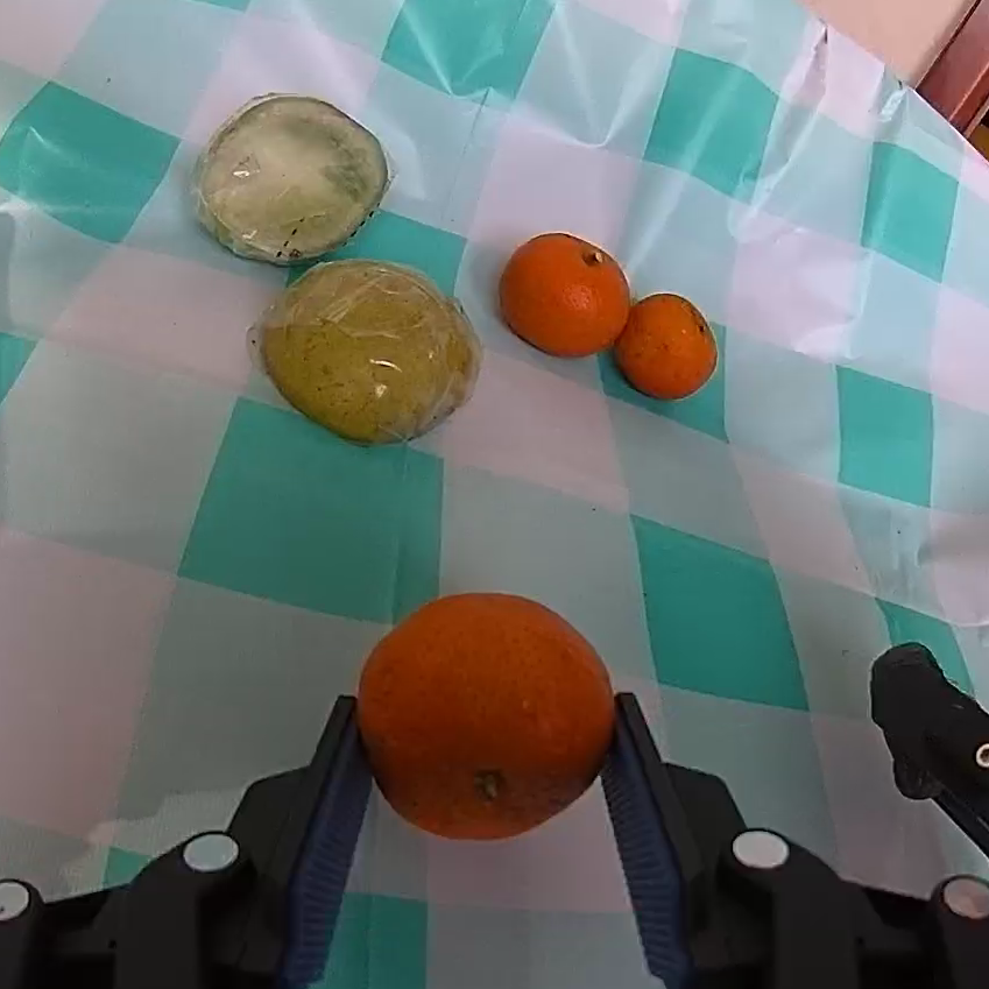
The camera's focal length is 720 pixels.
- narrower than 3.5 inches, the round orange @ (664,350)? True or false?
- true
